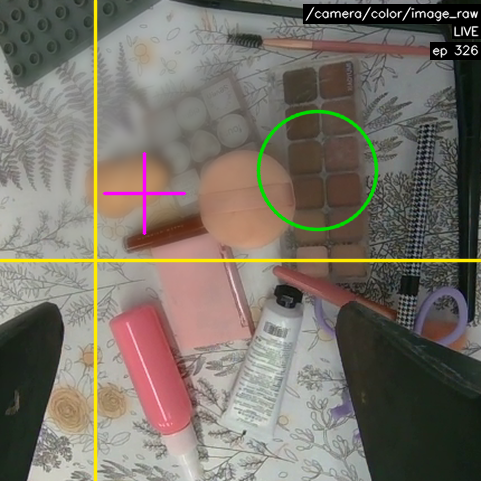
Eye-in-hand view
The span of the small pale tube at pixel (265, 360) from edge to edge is 1.2in.
